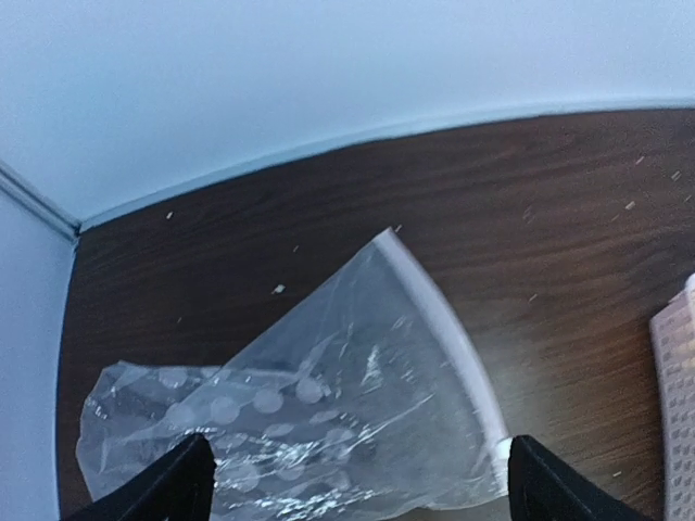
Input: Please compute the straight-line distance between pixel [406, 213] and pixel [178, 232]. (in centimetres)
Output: Just about 29.1 centimetres.
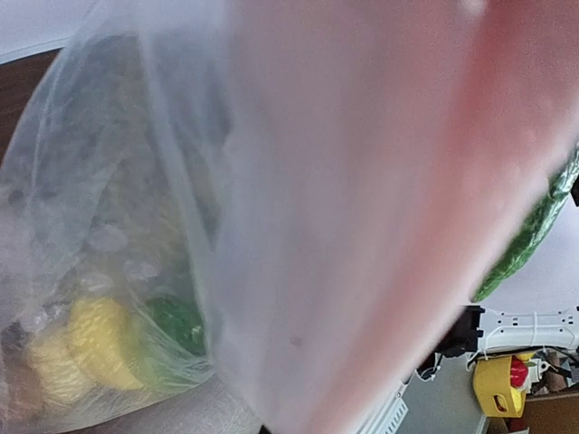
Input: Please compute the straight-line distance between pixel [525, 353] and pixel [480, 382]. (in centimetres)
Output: Just about 14.3 centimetres.
